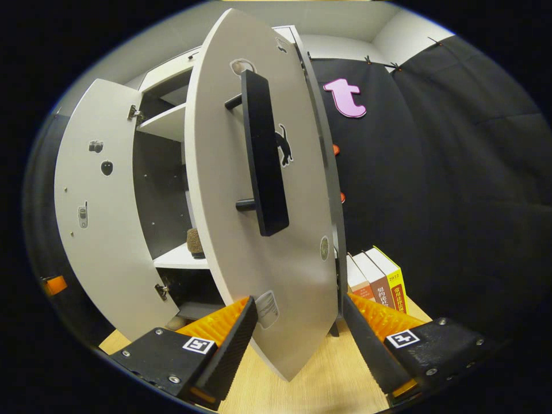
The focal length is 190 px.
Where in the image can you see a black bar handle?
[264, 155]

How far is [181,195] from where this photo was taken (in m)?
0.709

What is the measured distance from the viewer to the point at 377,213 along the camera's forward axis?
79.3 centimetres

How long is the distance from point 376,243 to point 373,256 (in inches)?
17.12

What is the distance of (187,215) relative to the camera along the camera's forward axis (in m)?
0.728

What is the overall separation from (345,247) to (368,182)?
577mm

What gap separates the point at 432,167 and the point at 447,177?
0.110 metres

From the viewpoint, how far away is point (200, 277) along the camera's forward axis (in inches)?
27.41

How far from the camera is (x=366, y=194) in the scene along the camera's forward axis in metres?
0.796

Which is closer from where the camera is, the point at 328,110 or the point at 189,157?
the point at 189,157

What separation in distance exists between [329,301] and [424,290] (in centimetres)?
92.7

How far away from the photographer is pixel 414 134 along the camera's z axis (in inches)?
28.98

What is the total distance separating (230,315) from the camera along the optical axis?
0.110 metres

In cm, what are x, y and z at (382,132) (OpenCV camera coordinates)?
(53.4, -44.4, 76.6)

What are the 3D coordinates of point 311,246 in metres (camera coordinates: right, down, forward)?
(0.052, 0.065, 0.259)

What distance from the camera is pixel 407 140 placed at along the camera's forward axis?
745 millimetres

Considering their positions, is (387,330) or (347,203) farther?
(347,203)

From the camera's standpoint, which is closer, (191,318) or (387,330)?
(387,330)
